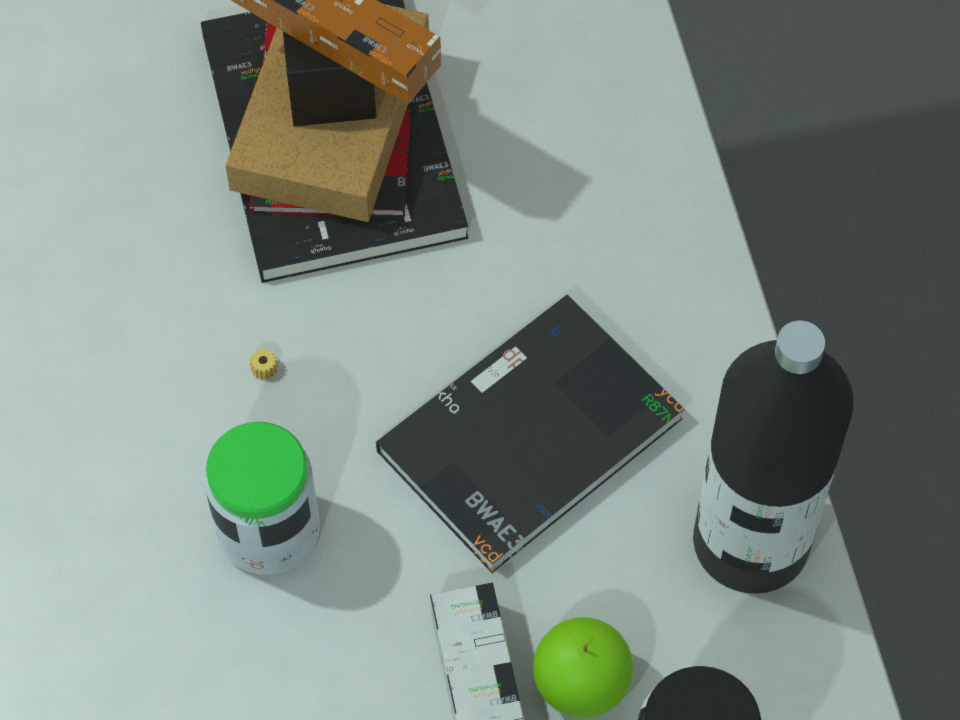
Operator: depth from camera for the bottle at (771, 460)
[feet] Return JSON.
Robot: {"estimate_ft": 5.1}
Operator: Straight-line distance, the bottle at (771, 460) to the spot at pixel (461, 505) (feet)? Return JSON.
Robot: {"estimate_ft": 1.0}
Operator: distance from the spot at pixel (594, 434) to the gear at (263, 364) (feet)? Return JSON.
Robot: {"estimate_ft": 0.9}
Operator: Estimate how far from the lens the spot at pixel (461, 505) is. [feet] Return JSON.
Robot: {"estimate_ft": 5.8}
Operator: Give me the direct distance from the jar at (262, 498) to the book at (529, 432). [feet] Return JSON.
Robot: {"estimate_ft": 0.8}
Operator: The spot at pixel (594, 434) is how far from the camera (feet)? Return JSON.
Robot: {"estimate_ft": 5.9}
